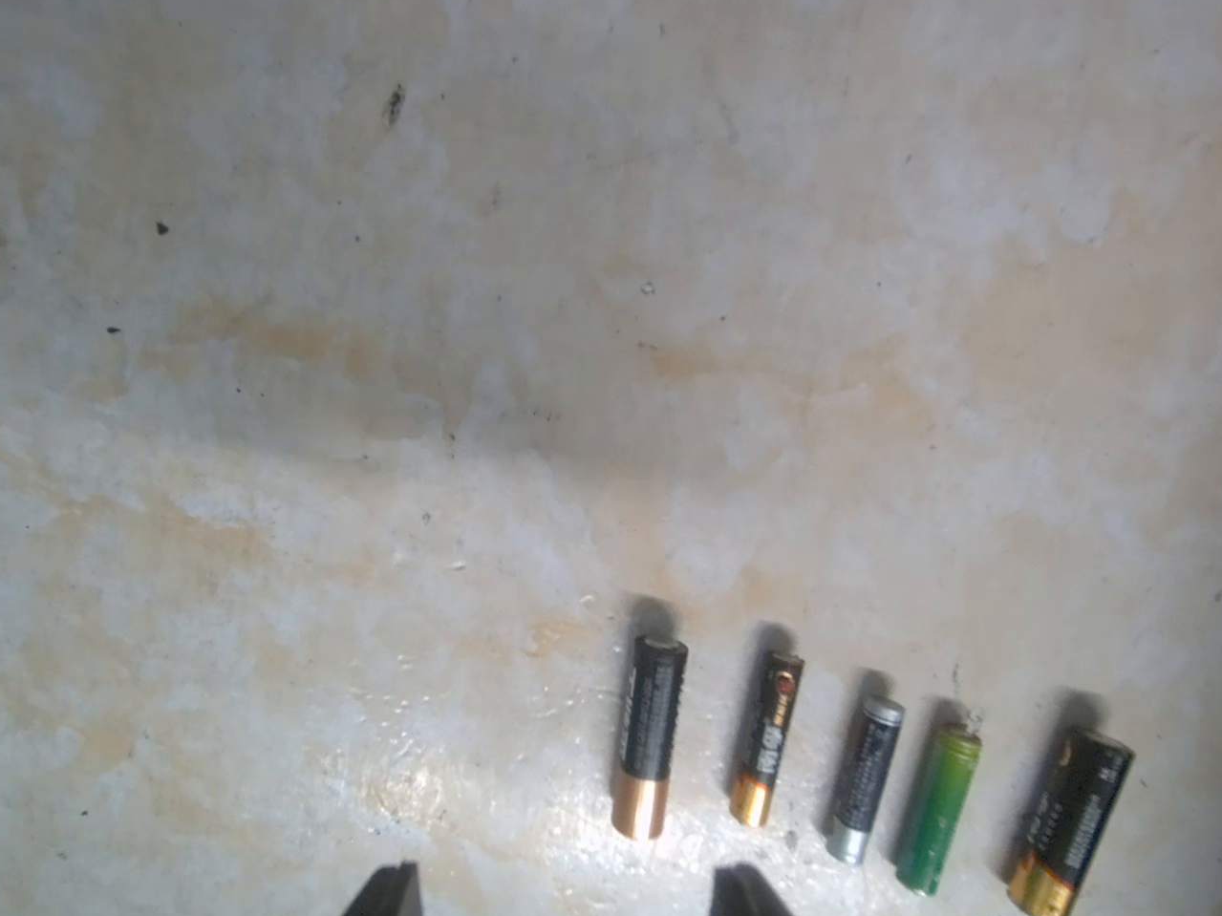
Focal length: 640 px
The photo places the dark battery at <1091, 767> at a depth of 16cm.
